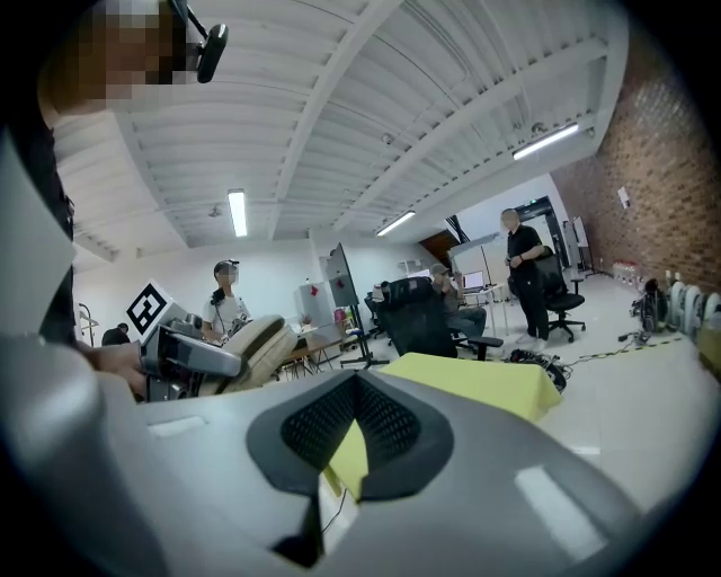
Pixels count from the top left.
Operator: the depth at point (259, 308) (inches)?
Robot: Approx. 118.1 inches
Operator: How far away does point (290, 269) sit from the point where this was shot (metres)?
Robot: Approx. 3.486 metres
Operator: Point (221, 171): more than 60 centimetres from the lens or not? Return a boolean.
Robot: True
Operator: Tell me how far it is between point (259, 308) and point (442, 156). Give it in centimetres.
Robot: Approx. 420.5 centimetres
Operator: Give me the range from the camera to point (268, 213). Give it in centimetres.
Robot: Approx. 275.2 centimetres
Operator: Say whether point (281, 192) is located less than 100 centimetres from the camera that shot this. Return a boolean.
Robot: False
